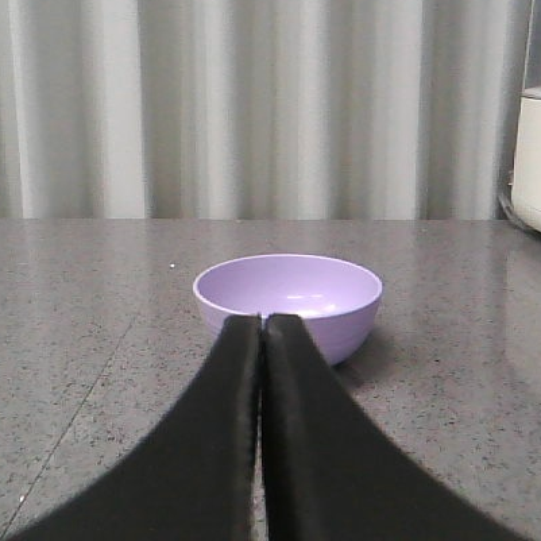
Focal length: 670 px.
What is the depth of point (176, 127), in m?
0.91
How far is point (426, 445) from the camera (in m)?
0.38
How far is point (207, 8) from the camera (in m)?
0.86
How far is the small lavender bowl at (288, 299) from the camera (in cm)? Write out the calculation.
Physical size ≈ 13.2 cm
Opposite edges: (198, 276), (373, 321)
Apparent size = √((373 − 198)² + (321 − 276)²) = 181 px
Depth = focal length × physical size ÷ apparent size = 670 × 13.2 ÷ 181 = 48.9 cm
